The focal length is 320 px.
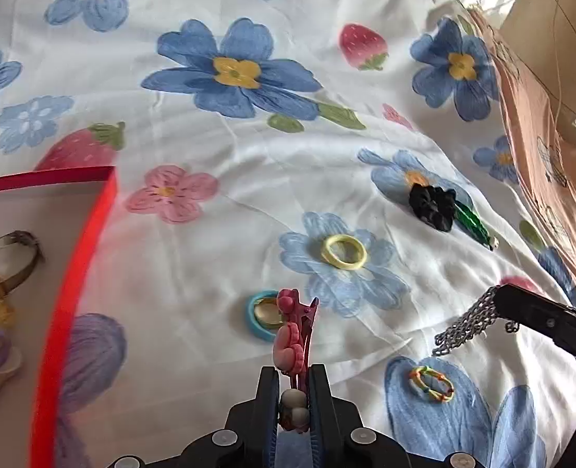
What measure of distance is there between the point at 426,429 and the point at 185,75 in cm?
52.3

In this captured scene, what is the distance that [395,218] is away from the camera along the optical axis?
323 mm

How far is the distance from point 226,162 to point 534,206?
679 millimetres

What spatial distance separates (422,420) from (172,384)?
153mm

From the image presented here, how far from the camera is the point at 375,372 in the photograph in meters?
0.186

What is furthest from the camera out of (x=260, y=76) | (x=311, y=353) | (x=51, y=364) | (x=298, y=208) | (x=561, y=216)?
(x=561, y=216)

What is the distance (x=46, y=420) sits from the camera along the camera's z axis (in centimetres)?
10.7

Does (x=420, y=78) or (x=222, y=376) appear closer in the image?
(x=222, y=376)

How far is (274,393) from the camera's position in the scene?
3.86 inches

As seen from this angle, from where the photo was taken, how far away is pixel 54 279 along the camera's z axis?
183 millimetres

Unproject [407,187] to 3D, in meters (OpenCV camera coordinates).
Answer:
(0.146, -0.062, 0.379)

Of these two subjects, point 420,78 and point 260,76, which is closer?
point 260,76

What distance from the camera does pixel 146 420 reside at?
135 millimetres

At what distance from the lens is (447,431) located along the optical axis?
0.526 ft

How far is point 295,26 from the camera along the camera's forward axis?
0.513m

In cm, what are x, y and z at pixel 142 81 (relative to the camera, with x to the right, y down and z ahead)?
(-20.9, -23.4, 40.4)

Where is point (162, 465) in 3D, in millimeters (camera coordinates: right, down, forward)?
(-34, 58, 63)

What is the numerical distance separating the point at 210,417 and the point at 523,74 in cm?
122.1

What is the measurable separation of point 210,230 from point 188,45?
14.90 inches

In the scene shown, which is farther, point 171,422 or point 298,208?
point 298,208

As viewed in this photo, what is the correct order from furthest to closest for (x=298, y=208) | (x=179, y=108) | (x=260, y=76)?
(x=260, y=76) > (x=179, y=108) > (x=298, y=208)

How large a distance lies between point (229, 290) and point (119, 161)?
0.610 ft

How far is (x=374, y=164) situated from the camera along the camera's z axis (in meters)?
0.402
